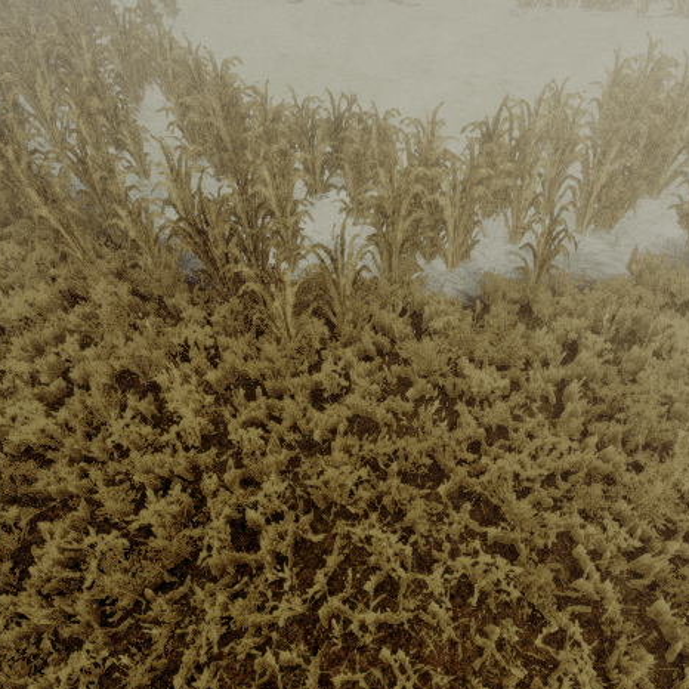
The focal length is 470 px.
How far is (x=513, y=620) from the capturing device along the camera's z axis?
418cm

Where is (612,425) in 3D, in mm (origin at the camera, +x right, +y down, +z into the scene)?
(3088, 934, 5101)

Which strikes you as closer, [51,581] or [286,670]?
[286,670]

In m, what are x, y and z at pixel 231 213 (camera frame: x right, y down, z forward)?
(-1.58, -1.84, 7.14)

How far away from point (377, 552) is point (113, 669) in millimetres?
2586

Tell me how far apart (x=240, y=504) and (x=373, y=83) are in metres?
12.1

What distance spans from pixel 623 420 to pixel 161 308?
20.9 ft

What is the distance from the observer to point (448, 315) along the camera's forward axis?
21.3ft

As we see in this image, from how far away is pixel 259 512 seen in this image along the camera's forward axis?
4739mm

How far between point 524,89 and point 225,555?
43.5 ft

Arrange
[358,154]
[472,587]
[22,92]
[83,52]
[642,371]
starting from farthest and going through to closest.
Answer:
[83,52] > [22,92] > [358,154] > [642,371] > [472,587]

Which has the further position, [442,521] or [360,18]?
[360,18]

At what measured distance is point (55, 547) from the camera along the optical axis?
4.79 meters

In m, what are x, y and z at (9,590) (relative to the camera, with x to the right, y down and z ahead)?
(-3.28, 2.46, 4.85)

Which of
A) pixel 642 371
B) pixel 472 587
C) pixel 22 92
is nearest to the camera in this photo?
pixel 472 587

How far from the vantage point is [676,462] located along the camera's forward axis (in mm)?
4401

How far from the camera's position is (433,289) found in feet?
23.9

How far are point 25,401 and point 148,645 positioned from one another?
3.18 metres

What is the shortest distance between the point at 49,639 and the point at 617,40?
19074 millimetres

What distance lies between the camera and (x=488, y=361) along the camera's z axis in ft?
19.7

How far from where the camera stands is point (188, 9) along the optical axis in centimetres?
1752

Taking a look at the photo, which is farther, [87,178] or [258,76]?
[258,76]

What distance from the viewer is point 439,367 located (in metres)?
5.95
